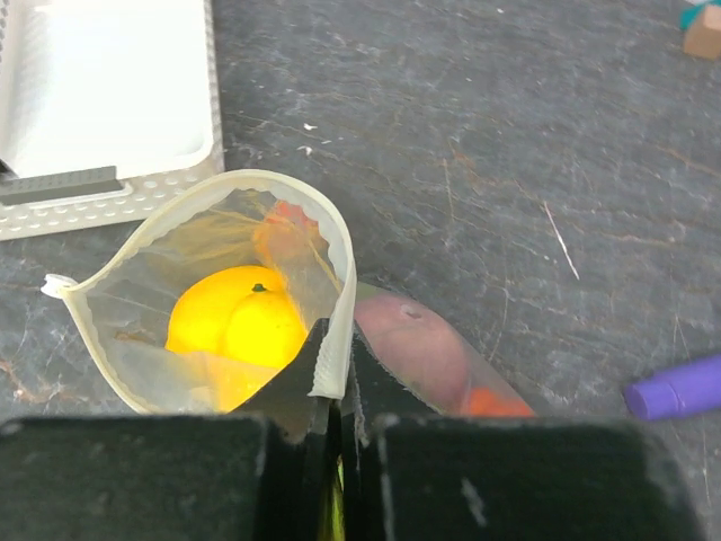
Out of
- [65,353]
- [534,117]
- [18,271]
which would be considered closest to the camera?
[65,353]

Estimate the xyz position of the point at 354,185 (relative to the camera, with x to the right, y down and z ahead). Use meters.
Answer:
(-0.005, -0.071, 0.406)

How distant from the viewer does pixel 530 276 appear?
378 millimetres

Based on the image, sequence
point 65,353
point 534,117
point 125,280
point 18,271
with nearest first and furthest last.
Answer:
1. point 125,280
2. point 65,353
3. point 18,271
4. point 534,117

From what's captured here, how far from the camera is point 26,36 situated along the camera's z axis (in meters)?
0.463

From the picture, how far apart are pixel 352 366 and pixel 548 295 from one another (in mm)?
304

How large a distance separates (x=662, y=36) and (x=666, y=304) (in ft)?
0.910

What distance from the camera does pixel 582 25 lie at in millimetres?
479

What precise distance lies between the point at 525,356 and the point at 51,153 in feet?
1.392

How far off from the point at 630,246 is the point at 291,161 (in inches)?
11.11

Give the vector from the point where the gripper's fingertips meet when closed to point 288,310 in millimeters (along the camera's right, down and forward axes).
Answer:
(-26, 1, 76)

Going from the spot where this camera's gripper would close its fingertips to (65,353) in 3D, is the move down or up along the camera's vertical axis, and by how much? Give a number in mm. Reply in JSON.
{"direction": "down", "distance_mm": 44}

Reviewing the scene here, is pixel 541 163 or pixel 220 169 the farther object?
pixel 541 163

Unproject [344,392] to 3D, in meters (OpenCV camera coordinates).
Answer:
(-0.003, 0.023, 0.090)

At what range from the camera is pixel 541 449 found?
0.109 ft

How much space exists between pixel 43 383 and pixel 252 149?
243 millimetres

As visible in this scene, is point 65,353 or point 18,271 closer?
point 65,353

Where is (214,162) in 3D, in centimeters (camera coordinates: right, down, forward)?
(-10.2, -7.5, 33.7)

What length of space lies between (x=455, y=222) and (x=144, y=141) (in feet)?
0.905

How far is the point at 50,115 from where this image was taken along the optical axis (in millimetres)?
427

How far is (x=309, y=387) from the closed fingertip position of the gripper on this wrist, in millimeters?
59

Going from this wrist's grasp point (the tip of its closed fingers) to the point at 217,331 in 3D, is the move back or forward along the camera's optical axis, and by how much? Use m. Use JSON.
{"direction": "forward", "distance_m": 0.084}

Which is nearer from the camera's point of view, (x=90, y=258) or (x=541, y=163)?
(x=90, y=258)

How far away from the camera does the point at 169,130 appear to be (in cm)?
42.2

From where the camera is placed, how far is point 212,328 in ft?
0.768

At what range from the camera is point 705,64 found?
462mm

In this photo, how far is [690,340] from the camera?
361 mm
